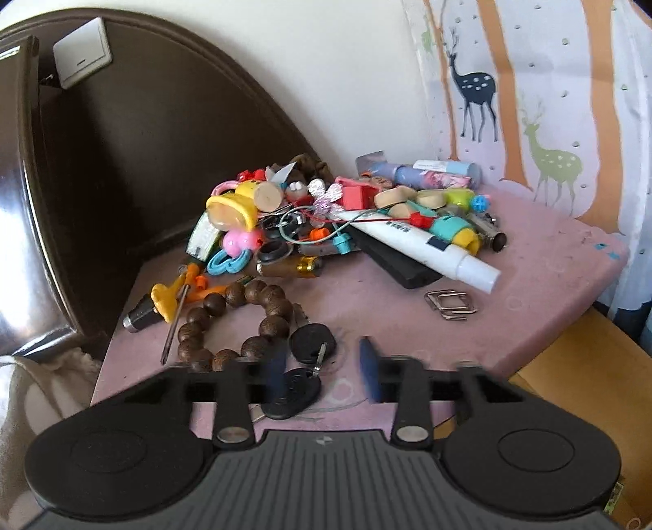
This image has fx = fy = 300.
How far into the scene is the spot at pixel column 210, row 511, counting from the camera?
Its depth is about 0.037 meters.

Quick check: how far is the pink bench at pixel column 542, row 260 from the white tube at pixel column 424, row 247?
Estimated: 0.105 meters.

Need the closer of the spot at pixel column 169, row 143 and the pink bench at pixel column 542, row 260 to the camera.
Closer: the pink bench at pixel column 542, row 260

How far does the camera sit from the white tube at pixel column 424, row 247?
Around 0.189 meters.

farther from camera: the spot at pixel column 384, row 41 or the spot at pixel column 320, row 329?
The spot at pixel column 384, row 41 is more distant.

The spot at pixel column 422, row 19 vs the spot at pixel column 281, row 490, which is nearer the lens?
It's the spot at pixel column 281, row 490.

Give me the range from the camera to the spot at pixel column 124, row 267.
About 0.355 meters.

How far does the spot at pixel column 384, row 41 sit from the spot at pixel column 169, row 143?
Around 0.379 meters.

